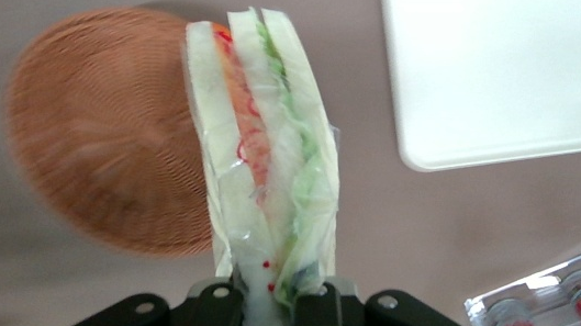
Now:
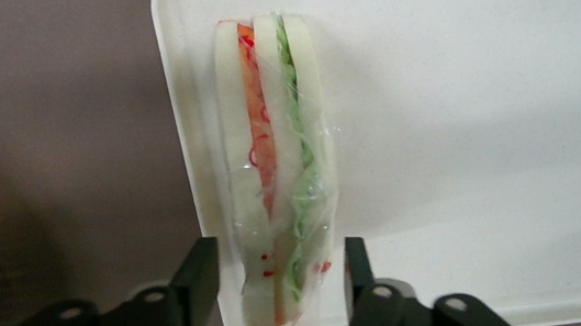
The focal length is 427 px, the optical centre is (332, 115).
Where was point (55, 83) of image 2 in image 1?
[319, 13]
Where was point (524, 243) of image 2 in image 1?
[576, 100]
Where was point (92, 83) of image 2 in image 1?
[339, 12]
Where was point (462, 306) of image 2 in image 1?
on the gripper
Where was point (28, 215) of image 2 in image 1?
hidden
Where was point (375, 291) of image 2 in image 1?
on the gripper
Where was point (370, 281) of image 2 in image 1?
on the gripper
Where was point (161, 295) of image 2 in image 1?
on the gripper
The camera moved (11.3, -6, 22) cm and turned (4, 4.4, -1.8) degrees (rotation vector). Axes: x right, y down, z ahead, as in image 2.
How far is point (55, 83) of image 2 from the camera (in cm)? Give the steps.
In image 1: (319, 13)
Lens distortion: small
Corrected for the turn = (319, 13) rotated by (-4, -4.4, 1.8) degrees = (289, 43)
Disparity in x = 289 - 55 = 234 px
Pixels from centre = 289 - 332 = -43 px
Depth = (focal length * move right - pixels from centre * move ahead) / disparity = (427 * 11.3 - (-43) * 22) / 234 = (4825.1 - (-946)) / 234 = 5771.1 / 234 = 24.7 cm
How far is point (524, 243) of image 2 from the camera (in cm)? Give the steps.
In image 1: (576, 100)
Lens distortion: small
Corrected for the turn = (576, 100) rotated by (-4, -4.4, 1.8) degrees = (534, 137)
Disparity in y = 137 - 243 = -106 px
Pixels from centre = 137 - 115 = 22 px
Depth = (focal length * move down - pixels from centre * move ahead) / disparity = (427 * (-6) - 22 * 22) / (-106) = (-2562 - 484) / (-106) = -3046 / (-106) = 28.7 cm
